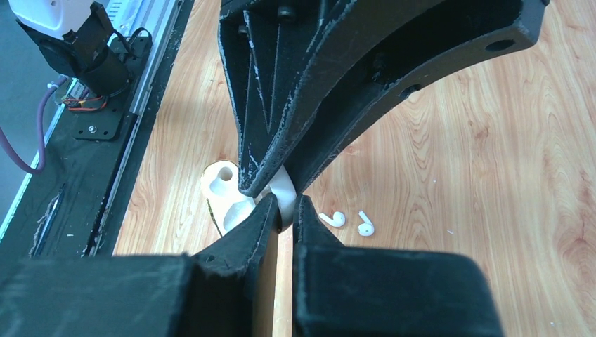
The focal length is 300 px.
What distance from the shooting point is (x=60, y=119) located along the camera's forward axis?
1.520 ft

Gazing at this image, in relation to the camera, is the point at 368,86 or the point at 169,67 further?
the point at 169,67

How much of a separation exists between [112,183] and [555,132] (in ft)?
1.970

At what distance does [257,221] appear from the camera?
106 millimetres

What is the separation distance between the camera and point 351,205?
0.375 metres

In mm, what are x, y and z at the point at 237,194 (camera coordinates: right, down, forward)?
(-28, 14, 149)

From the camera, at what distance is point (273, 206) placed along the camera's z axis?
127 mm

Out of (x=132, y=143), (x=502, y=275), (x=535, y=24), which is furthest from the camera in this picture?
(x=132, y=143)

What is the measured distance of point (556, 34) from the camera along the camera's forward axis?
0.453 metres

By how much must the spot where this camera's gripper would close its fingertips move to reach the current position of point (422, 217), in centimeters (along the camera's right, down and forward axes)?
(15.9, 4.3, 21.3)

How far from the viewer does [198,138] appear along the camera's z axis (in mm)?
434

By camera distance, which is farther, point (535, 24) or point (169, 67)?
point (169, 67)

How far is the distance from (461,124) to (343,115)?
13.82 inches

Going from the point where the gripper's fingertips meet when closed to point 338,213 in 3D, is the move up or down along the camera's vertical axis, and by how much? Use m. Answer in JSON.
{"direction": "down", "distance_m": 0.038}

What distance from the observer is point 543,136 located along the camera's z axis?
1.280 feet

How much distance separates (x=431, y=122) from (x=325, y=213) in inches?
7.65

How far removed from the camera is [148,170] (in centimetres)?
41.9

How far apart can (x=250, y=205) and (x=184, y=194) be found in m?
0.285

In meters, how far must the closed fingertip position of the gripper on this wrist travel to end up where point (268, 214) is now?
0.033

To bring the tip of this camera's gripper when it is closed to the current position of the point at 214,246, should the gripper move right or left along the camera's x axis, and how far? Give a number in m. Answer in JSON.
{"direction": "left", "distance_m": 0.017}

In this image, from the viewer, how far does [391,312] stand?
29 mm

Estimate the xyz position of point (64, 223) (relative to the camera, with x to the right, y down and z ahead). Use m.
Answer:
(-0.306, 0.075, 0.396)

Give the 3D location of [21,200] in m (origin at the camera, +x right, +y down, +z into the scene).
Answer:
(-0.377, 0.046, 0.412)

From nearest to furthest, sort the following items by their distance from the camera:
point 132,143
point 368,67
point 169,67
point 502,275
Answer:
point 368,67 → point 502,275 → point 132,143 → point 169,67

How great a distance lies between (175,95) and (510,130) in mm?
482

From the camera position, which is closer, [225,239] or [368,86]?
[225,239]

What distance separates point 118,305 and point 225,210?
0.118 m
